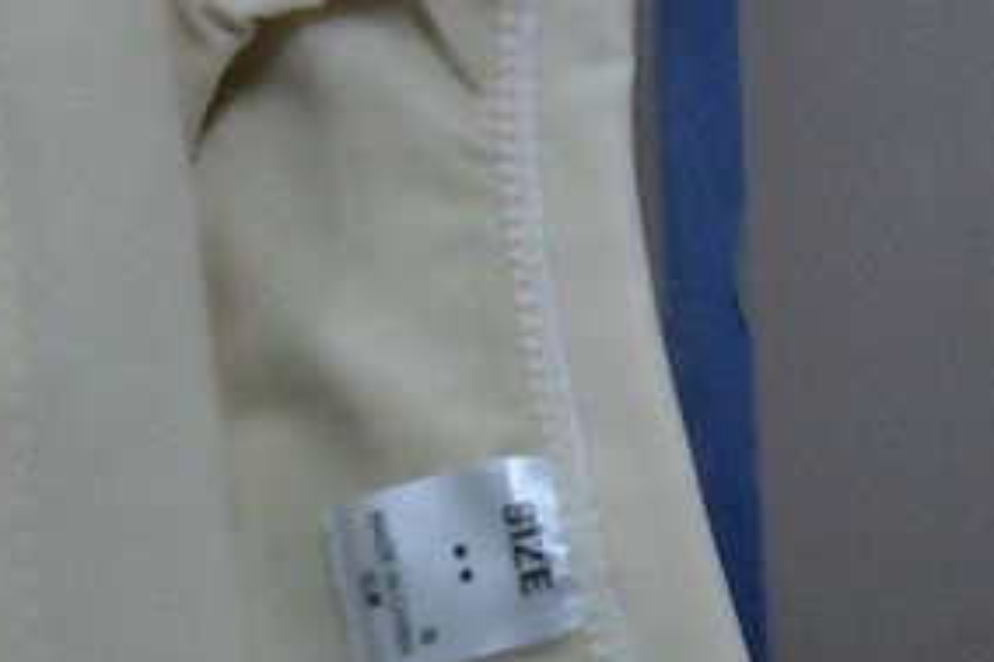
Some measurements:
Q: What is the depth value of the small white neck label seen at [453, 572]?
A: 0.17 metres from the camera.
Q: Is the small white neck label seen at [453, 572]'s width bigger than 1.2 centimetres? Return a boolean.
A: true
